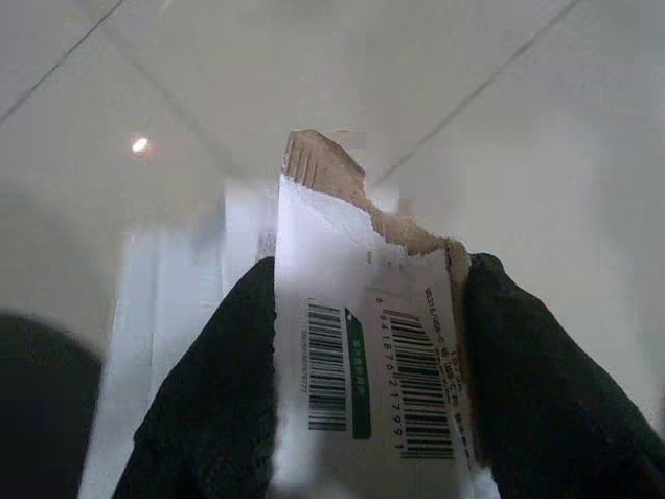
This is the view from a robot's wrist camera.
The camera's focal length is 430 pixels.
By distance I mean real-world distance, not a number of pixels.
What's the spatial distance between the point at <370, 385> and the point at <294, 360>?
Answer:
~14 mm
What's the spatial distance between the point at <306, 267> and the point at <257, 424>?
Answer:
~36 mm
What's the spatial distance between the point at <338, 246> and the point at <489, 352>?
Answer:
~39 mm
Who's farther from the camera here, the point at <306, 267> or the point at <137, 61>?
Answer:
the point at <137, 61>
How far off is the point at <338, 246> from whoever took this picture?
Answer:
~96 mm
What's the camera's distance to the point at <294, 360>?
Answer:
~74 mm
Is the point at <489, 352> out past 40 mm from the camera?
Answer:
yep
